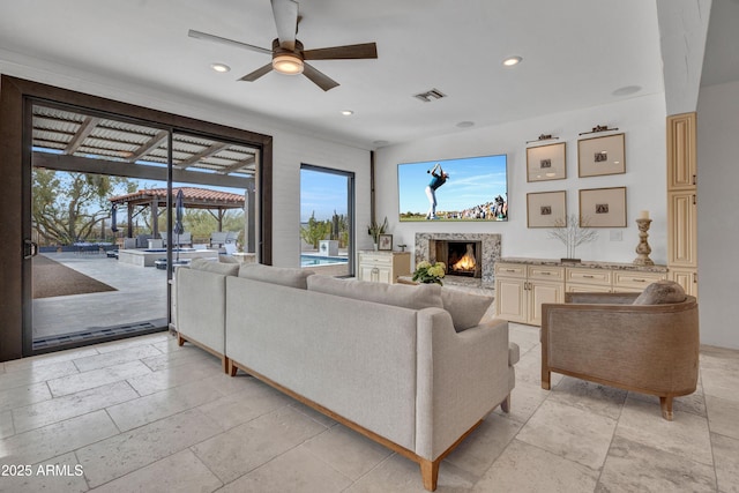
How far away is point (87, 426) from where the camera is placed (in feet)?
6.95

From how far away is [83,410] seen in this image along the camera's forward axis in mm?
2312

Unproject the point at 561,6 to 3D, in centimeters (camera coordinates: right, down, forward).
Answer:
(137, -171, 250)

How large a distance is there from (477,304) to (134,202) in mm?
4046

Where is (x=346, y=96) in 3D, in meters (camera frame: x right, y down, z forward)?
(-0.27, -1.78, 4.18)

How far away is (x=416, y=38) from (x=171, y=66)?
235 centimetres

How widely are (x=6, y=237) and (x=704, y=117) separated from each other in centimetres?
689

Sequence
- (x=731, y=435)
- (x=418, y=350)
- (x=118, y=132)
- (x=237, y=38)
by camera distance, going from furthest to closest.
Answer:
(x=118, y=132) > (x=237, y=38) > (x=731, y=435) > (x=418, y=350)

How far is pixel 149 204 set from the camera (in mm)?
4164

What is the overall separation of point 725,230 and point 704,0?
2.92m

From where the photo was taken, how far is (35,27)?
9.02ft

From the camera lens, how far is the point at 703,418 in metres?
2.22

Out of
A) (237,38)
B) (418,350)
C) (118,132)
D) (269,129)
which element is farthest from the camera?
(269,129)

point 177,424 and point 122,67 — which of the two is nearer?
point 177,424

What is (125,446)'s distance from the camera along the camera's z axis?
1.92 meters

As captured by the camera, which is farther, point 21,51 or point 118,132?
point 118,132

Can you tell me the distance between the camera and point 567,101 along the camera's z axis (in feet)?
14.0

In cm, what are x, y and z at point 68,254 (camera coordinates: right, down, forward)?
(-317, 9, 371)

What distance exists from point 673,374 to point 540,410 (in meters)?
0.83

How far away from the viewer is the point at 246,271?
2.86 metres

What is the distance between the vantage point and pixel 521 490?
159cm

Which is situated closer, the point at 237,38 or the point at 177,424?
the point at 177,424

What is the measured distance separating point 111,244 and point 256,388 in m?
2.73
